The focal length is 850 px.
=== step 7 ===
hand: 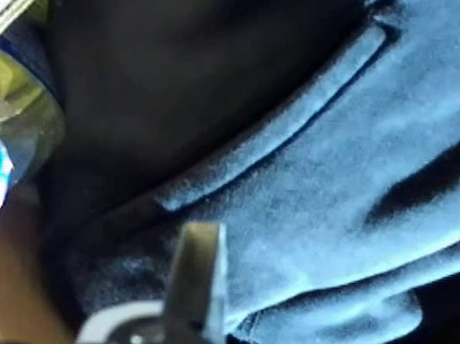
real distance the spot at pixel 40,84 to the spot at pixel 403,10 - 0.151 meters
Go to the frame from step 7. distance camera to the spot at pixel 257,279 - 0.340 meters
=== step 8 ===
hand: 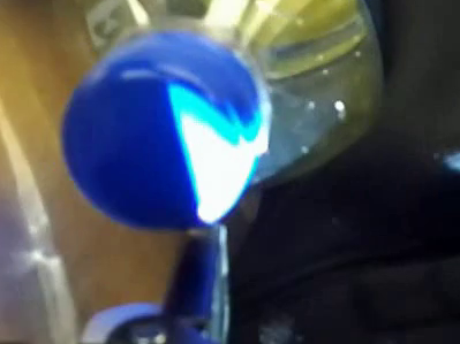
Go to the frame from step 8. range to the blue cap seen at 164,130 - 0.130 meters
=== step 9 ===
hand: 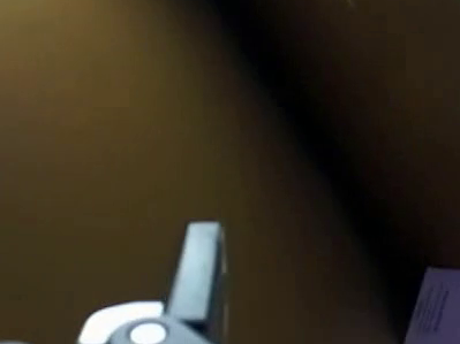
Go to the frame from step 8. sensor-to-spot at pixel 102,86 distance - 0.129 meters
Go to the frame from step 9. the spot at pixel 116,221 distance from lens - 0.288 meters
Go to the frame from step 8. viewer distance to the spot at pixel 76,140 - 0.133 meters
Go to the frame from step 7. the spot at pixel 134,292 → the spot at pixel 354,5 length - 0.145 meters
